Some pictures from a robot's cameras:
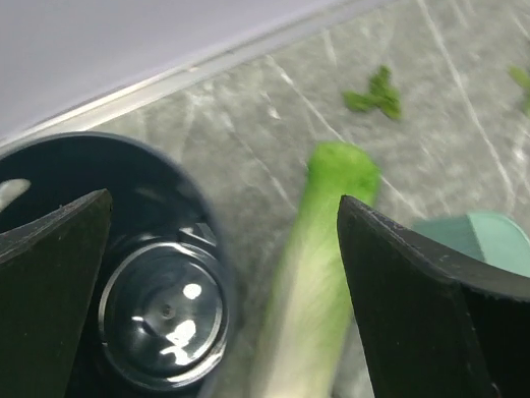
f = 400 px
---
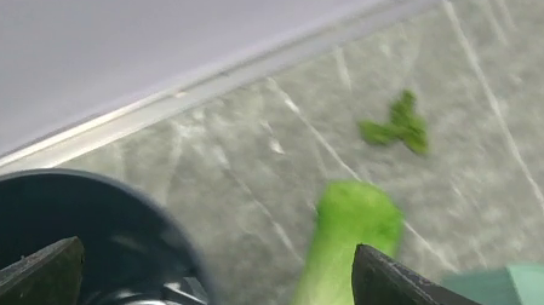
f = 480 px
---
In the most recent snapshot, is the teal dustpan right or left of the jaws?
right
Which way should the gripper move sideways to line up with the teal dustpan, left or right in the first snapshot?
right
